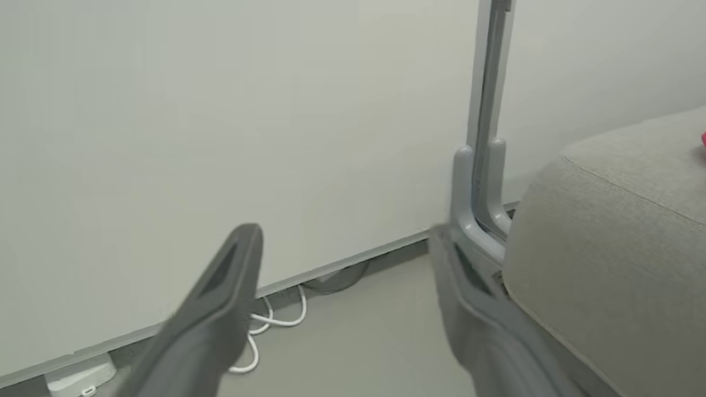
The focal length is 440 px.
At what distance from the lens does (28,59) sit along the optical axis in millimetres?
469

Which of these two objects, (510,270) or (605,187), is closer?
(605,187)

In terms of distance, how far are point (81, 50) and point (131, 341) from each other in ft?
1.432

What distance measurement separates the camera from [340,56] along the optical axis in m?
0.630

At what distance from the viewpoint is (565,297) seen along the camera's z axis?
0.534 m

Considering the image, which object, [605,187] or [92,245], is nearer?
[605,187]

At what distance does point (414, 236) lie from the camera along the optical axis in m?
0.863

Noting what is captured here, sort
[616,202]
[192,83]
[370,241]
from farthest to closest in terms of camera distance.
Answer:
[370,241] → [192,83] → [616,202]

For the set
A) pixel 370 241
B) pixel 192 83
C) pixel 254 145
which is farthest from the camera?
pixel 370 241

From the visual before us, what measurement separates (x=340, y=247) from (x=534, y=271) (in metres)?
0.338

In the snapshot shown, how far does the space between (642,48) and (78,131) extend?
3.453 feet

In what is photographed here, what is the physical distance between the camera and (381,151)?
0.736 meters

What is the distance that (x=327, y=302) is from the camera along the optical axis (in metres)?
0.822

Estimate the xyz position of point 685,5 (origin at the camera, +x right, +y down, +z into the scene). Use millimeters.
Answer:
(718, -418, 911)

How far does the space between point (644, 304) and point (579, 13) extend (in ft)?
1.936

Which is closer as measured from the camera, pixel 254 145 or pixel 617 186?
pixel 617 186

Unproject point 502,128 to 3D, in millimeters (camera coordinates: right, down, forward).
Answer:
(293, -137, 843)

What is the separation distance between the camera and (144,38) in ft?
1.676

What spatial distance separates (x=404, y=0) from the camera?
635mm

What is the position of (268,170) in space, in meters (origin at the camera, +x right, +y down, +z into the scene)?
(-0.125, -0.043, 0.657)

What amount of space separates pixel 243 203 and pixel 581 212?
462 mm

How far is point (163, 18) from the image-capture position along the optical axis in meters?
0.511

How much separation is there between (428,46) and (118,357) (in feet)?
2.382
